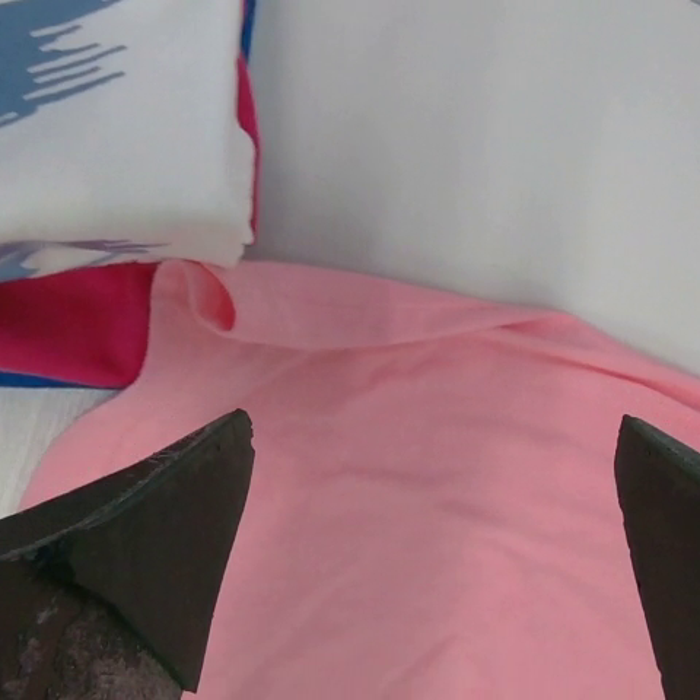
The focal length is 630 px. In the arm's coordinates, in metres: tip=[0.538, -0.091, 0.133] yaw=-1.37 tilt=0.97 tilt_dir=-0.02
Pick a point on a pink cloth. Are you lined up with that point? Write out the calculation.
Pink cloth: pixel (428, 582)
Going straight down, the gripper lands at: (348, 409)
Error right in the image: about 0.036 m
Error up in the image: about -0.074 m
Image right, in the arm's axes = (cos(yaw), sin(yaw)) = (cos(-1.37), sin(-1.37)) = (0.199, -0.980)
Image up, in the arm's axes = (-sin(yaw), cos(yaw)) = (0.980, 0.199)
Move = error right * image right + error up * image up = 0.036 * (0.199, -0.980) + (-0.074) * (0.980, 0.199) = (-0.065, -0.050) m
New position = tip + move = (0.538, -0.091) + (-0.065, -0.050) = (0.473, -0.141) m
Length of the move = sqrt((-0.065)^2 + (-0.050)^2) = 0.082 m
Lined up (within 0.02 m)? 0.082 >= 0.02, so no
